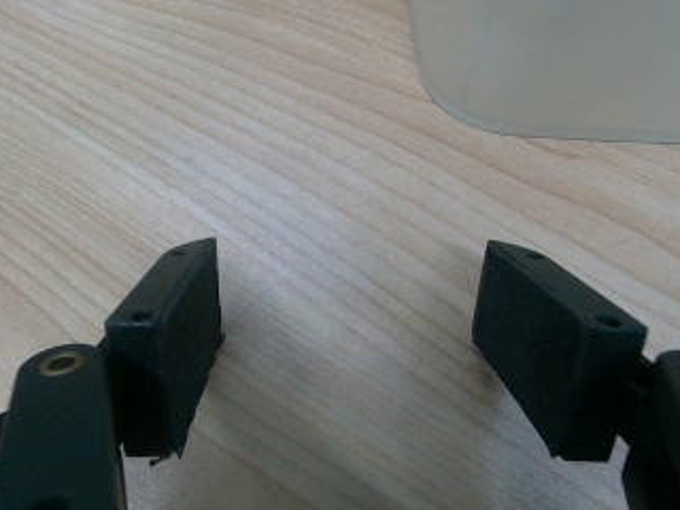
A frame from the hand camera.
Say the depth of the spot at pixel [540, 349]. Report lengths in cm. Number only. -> 7.6
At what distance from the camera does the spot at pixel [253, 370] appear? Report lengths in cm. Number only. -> 10.2
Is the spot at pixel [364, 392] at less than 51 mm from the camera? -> no
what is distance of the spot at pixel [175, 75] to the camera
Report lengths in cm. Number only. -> 14.7
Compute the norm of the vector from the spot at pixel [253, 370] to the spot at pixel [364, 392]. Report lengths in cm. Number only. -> 2.5
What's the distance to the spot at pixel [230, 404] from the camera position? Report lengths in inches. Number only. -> 3.8
